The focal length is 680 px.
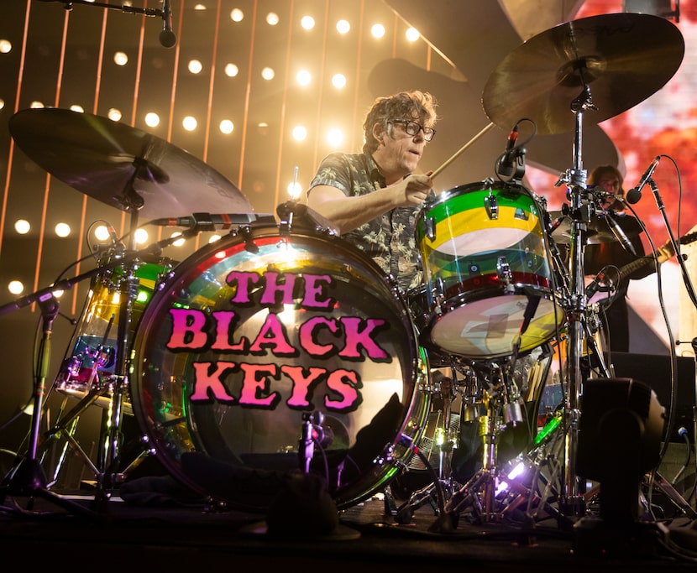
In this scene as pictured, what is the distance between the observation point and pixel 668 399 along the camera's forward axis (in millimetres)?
3555

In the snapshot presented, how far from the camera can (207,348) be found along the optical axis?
2.36 m

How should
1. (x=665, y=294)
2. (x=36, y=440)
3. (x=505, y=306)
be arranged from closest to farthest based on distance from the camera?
(x=36, y=440) → (x=505, y=306) → (x=665, y=294)

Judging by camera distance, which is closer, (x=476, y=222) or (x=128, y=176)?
(x=476, y=222)

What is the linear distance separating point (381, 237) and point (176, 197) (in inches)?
35.2

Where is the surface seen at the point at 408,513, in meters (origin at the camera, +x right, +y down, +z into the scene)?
(0.20, 0.74, 2.20)

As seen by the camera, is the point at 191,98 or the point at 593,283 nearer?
the point at 593,283

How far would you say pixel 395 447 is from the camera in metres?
2.20

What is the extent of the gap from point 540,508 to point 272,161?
317cm

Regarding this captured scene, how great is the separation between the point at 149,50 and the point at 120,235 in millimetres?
1350

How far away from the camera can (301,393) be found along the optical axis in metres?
2.32

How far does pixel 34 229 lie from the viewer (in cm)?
454

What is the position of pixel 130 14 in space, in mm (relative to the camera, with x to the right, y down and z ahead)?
(-1538, -1920, 4773)

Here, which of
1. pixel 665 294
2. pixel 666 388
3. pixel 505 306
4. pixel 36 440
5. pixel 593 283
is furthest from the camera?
pixel 665 294

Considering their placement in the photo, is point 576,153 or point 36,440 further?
point 576,153

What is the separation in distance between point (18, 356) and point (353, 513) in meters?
2.84

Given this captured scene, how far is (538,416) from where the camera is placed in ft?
9.15

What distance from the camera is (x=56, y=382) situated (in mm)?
3062

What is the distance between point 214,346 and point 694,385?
8.52ft

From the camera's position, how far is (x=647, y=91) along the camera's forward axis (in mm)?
2770

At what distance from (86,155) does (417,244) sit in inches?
52.6

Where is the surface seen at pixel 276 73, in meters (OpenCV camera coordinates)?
(-0.51, -1.53, 4.84)

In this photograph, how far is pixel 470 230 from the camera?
2.31 meters
